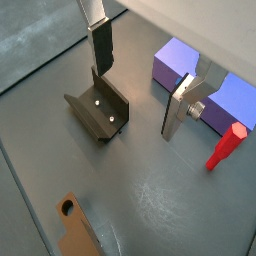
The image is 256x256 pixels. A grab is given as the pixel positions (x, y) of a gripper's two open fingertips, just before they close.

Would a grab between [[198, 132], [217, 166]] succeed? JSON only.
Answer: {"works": false, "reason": "misses"}

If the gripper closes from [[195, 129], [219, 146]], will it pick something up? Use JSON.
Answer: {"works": false, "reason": "finger_hits_object"}

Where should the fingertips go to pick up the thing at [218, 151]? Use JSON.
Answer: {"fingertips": [[216, 131], [240, 156]]}

